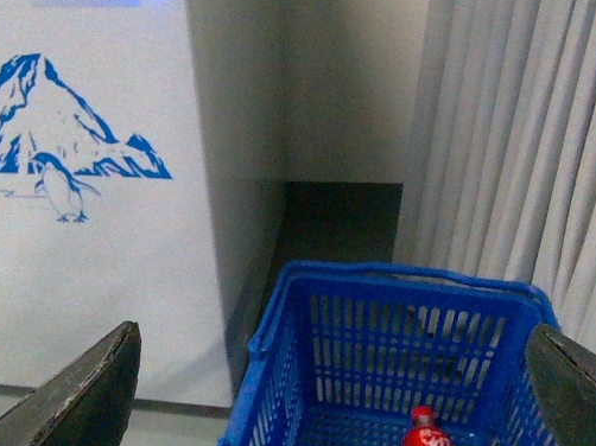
From the lens, the blue basket @ (279, 346) is about 55 centimeters away.
In this photo, of the point at (359, 332) and the point at (203, 77), the one closer to the camera is the point at (203, 77).
Measured from the camera, the point at (278, 313) is 55 centimeters away.
The distance between the lens and the point at (571, 357) is 9 centimeters.
The camera's distance to the point at (425, 115) is greater than its distance to the point at (38, 427) by 70 centimeters.
